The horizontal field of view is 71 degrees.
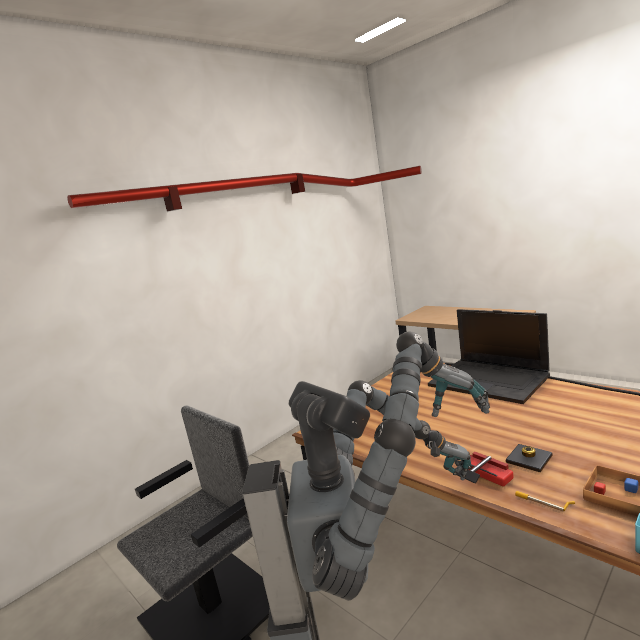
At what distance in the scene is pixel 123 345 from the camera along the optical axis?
2786mm

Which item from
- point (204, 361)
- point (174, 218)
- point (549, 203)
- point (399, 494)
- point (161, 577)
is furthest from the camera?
point (549, 203)

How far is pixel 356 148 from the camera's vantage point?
4.195 metres

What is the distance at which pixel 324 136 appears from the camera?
3894 mm

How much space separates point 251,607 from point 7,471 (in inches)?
58.96

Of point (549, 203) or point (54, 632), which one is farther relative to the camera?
point (549, 203)

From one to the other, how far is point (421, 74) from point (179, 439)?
3595 mm

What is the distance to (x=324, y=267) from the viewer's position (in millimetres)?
3991

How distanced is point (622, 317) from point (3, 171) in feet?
13.533

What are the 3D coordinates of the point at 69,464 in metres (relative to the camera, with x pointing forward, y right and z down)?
(2.608, -1.471, 0.849)

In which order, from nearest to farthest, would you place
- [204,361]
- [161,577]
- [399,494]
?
[161,577] < [399,494] < [204,361]

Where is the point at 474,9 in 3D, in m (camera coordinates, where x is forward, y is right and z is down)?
(3.291, 1.145, -2.301)

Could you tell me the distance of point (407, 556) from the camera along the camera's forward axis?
2289mm

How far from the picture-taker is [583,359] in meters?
3.627

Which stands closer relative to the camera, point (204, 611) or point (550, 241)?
point (204, 611)

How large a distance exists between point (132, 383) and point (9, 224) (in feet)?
3.694

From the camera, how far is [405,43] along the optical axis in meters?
3.780

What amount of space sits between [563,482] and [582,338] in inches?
96.04

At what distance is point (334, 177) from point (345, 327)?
1368 mm

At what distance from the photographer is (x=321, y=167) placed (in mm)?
3891

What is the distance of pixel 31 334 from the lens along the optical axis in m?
2.434

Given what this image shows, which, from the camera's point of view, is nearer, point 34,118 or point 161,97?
point 34,118

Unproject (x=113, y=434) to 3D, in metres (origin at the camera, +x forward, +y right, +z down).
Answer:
(2.775, -1.291, 0.716)
